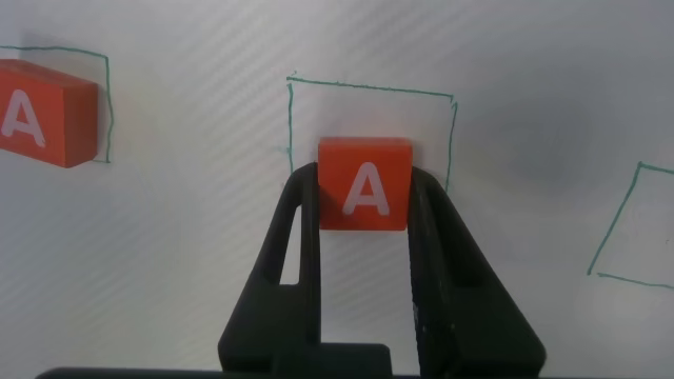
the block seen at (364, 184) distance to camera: 4 inches
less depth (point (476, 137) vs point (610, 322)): point (476, 137)
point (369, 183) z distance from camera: 4 inches
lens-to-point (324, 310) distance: 6 inches
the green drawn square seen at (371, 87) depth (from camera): 4 inches
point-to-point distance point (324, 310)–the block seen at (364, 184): 3 inches
